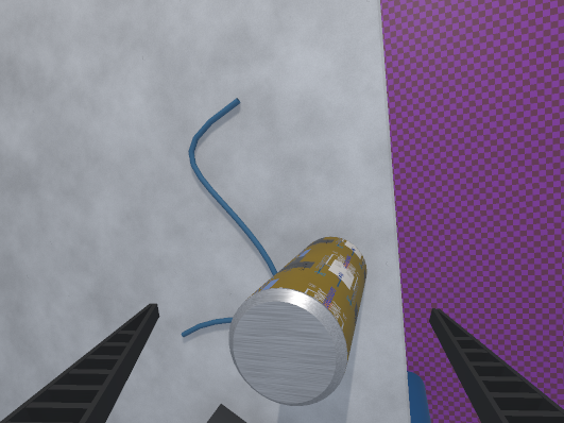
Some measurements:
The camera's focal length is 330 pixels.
Query: The spot at <531, 73> or the can located at <301, 324>, which one's closer? Answer in a sentence.
Result: The can located at <301, 324> is in front.
Query: The spot at <136, 407> is how far from the camera? Answer in a sentence.
Result: The spot at <136, 407> sits about 342 millimeters away.
Query: Work out how far the spot at <414, 169> is from the camera's viewpoint. Tell me briefly.
Result: Close to 819 millimeters.
Query: What's the distance to the spot at <106, 309> from the camera position? Tell me briefly.
Result: Close to 339 millimeters.
Query: The can located at <301, 324> and the spot at <531, 73>: distance? Tell me briefly.
Result: About 873 millimeters, straight-line.
Query: Of the spot at <376, 21> and the spot at <182, 241>, which is a longer way from the camera? Tell me briefly.
Result: Looks like the spot at <182, 241>.
Query: Tell me the distance from the viewpoint to the spot at <441, 244>. Tell me briefly.
Result: About 817 millimeters.
Query: Can you estimate how far the spot at <441, 244> is from the spot at <376, 21>? Tell me briefly.
Result: Around 701 millimeters.
